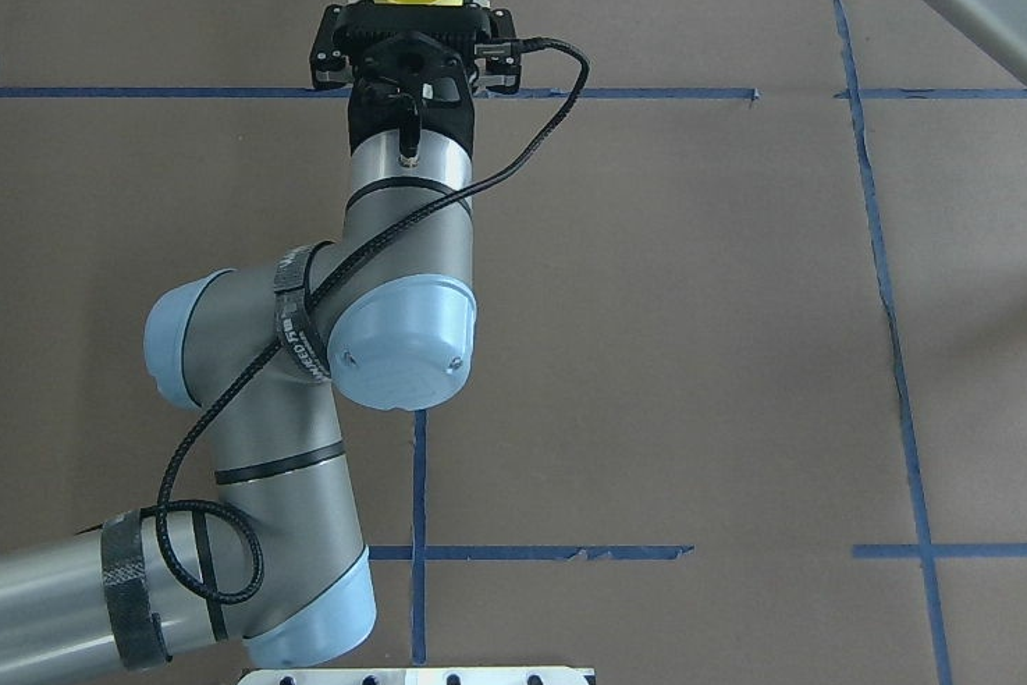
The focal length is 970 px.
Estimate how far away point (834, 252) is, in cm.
84.8
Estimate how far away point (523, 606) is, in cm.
74.1
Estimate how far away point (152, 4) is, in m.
0.930
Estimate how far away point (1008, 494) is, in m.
0.776
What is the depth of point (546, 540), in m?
0.762
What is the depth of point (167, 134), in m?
0.885
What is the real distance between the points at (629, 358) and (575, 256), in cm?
9.8
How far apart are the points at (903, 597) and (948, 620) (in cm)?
3.5
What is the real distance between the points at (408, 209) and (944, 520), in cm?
53.4
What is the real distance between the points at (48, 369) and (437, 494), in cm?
33.7
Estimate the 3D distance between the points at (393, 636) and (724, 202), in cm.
45.4
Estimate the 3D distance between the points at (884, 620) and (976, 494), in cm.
12.7
